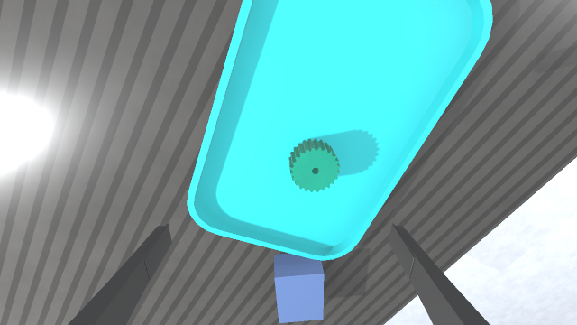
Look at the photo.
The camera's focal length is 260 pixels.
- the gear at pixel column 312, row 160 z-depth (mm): 226
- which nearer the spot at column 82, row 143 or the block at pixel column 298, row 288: spot at column 82, row 143
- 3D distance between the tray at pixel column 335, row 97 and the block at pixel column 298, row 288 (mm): 204
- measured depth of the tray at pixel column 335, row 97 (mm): 226
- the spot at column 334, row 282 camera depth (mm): 330
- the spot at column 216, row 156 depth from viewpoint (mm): 243
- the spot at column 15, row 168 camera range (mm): 240
